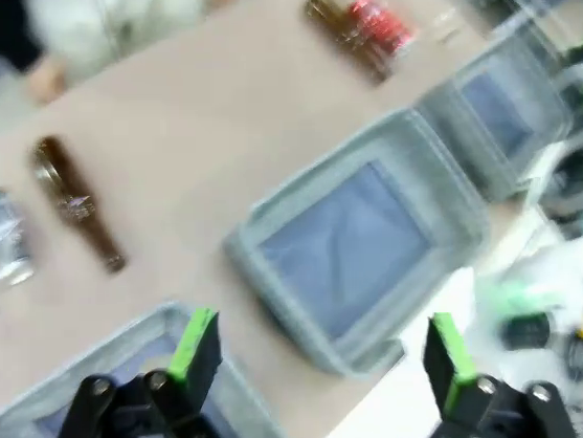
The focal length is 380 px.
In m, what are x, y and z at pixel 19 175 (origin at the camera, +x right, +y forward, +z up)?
(-0.371, 0.423, 0.061)

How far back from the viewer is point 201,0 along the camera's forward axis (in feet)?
2.070

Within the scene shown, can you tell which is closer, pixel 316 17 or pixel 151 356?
pixel 151 356

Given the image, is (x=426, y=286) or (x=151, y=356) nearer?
(x=151, y=356)

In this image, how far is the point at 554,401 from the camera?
7.7cm

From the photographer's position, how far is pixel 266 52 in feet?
1.847

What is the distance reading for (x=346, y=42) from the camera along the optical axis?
0.575 metres

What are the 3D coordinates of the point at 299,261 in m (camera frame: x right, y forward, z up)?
(0.010, 0.475, -0.053)

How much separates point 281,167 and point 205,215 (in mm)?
123

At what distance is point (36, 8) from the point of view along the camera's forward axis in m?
0.409

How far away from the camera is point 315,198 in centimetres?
49.9

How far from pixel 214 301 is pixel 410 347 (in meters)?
0.238

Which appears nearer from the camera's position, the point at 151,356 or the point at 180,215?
the point at 151,356

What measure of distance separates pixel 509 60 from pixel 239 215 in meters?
0.618

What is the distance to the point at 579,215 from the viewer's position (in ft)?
5.657

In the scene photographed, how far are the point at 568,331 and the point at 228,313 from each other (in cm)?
80.0

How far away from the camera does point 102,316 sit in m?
0.405

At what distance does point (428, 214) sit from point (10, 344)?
593mm

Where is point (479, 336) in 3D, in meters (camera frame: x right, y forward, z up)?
(0.377, 0.671, -0.235)

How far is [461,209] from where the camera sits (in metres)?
0.488

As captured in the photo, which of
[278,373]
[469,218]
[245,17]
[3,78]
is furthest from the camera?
[3,78]

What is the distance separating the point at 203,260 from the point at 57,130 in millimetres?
282

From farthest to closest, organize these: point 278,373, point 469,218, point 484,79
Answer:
point 484,79, point 469,218, point 278,373
